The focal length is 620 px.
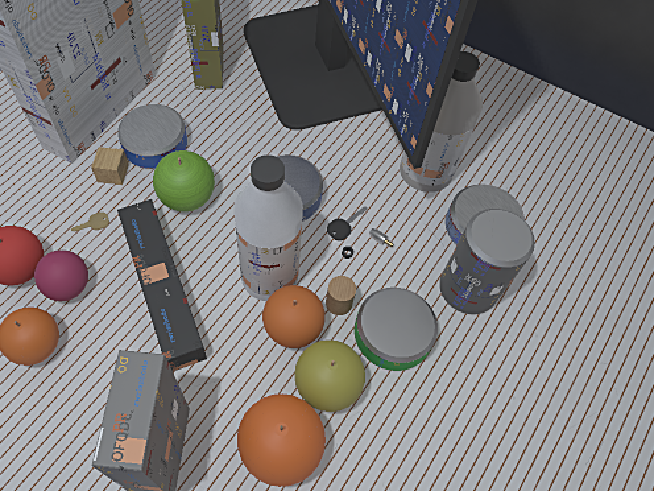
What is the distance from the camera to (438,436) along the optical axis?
63.4 centimetres

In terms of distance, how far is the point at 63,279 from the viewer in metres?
0.633

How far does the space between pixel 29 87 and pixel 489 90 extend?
23.53 inches

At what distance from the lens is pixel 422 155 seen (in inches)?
24.74

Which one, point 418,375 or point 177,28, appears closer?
point 418,375

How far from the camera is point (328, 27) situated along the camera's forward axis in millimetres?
809

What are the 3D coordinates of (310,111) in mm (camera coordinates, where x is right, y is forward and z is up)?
(-23, 824, 179)

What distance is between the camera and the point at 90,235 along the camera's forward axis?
0.718 meters

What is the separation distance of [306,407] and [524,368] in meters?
0.251

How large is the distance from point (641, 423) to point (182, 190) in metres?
0.543

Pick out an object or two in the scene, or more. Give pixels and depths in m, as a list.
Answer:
- can (396, 329): 0.651 m
- bottle (268, 229): 0.564 m
- box (201, 8): 0.727 m
- cylinder (340, 294): 0.661 m

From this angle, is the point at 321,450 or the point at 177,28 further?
the point at 177,28

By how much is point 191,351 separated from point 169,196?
0.188m

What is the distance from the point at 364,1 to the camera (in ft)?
2.132

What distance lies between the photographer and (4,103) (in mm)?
809

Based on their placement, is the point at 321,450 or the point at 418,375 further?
the point at 418,375

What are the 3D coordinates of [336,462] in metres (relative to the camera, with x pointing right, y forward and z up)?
(0.009, 0.613, -0.214)

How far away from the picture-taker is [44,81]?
65.4 centimetres
